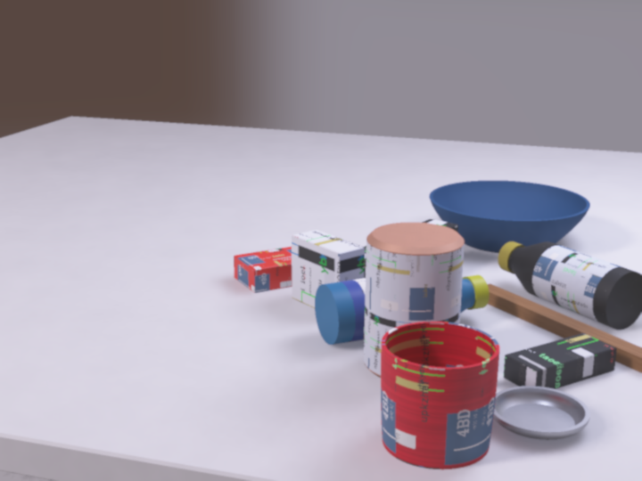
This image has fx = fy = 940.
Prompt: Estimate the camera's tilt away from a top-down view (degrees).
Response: 73

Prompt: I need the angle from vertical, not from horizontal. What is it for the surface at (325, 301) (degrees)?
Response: 0

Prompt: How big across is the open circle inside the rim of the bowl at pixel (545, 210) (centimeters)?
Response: 17

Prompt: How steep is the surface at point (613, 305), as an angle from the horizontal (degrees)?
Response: 90

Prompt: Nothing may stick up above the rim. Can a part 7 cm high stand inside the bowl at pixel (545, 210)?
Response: no

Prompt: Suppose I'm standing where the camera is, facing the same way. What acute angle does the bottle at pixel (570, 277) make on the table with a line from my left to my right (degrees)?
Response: 57

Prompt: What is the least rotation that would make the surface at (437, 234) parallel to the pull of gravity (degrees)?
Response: 90

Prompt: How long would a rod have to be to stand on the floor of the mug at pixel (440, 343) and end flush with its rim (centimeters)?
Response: 7

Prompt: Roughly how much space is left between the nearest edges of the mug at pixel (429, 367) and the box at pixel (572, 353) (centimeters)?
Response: 6

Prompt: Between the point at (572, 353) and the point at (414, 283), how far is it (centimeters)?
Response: 14

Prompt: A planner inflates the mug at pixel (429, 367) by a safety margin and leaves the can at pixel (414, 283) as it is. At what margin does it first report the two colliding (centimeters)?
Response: 1

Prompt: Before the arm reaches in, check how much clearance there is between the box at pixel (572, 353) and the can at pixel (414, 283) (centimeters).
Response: 4

